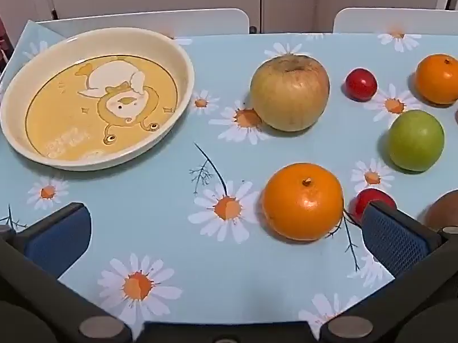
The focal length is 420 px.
(1) With the camera turning leftward, would whatever is at the centre of the current view leave the shot later or earlier than the bowl at 89,104? Return JSON.
Solution: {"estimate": "earlier"}
(2) In a mirrored, selfie-style preview of this shot, which way from the orange at 302,199 is the green apple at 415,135: left or right? Return JSON.
Solution: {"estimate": "left"}
(3) In image coordinates where y increases downward, which object has the smaller y value: the green apple or the orange at 302,199? Return JSON.
Solution: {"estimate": "the green apple"}
(4) Working left-to-right across the frame, which of the orange at 302,199 and the green apple gets handled last, the green apple or the orange at 302,199? Return JSON.
Solution: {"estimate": "the green apple"}
